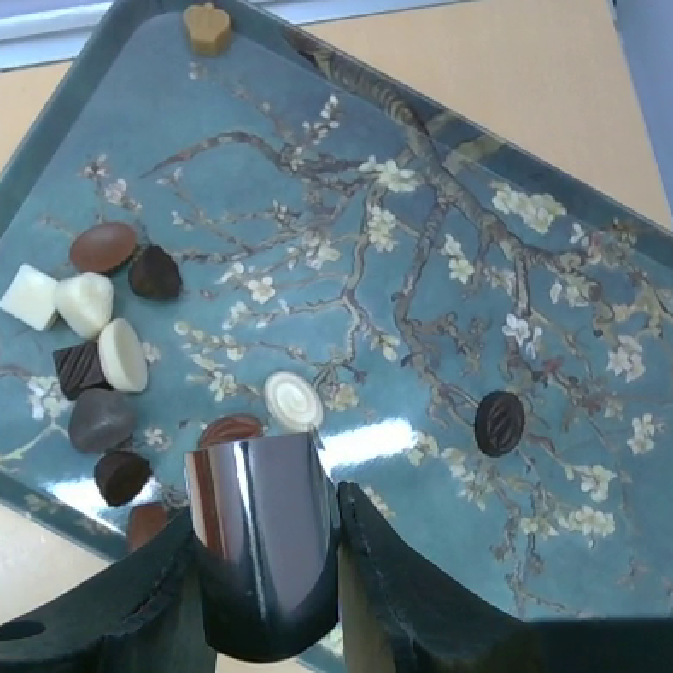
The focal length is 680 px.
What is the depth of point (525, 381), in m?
0.380
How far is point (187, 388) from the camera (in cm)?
36.5
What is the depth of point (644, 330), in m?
0.392
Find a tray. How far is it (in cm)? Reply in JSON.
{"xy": [368, 246], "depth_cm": 38.3}
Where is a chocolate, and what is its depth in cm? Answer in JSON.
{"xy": [501, 417], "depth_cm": 36.2}
